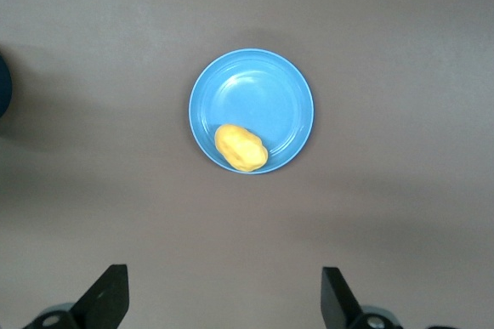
<question>how far to strafe and how far to raise or lower to aim at the potato at x=241, y=148
[meters]</question>
<answer>0.001 m right, then 0.029 m up</answer>
<question>Say how the jaws should travel, in their own frame, to arrive at the plate at x=256, y=89. [meters]</question>
<answer>0.025 m right, then 0.121 m up, then 0.387 m forward</answer>
<question>how far ahead along the gripper direction is the potato at x=241, y=148
[meters]</question>
<answer>0.347 m</answer>
